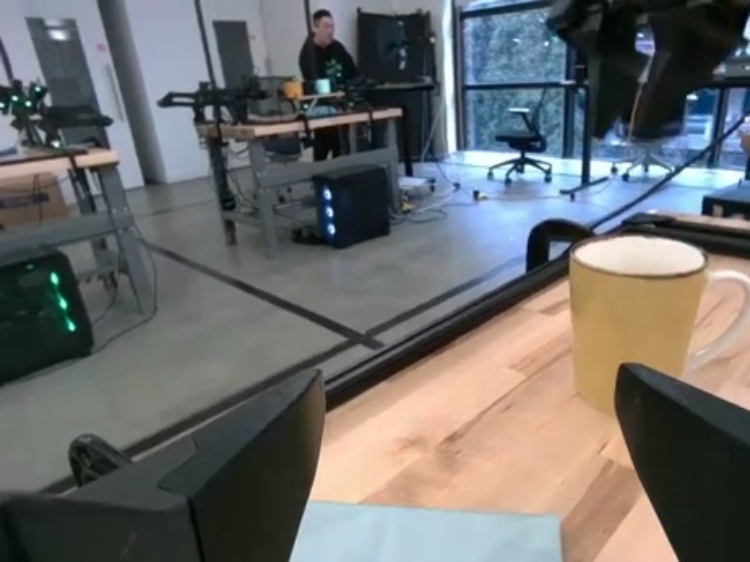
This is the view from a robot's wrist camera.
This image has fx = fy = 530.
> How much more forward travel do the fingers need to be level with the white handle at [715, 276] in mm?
Still 264 mm.
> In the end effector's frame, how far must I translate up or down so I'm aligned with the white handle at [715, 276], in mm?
You'd move 60 mm down.
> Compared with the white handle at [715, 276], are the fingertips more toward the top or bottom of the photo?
The fingertips are nearer the bottom of the photo than the white handle at [715, 276].
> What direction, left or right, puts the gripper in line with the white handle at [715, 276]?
That's right.
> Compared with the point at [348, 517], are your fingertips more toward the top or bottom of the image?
The fingertips are closer to the top edge than the point at [348, 517].
